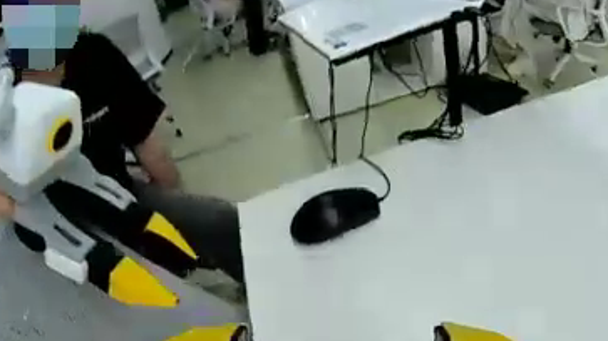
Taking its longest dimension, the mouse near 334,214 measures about 11.3 cm.
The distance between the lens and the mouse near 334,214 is 41.9 cm.
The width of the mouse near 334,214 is 5.5 cm.
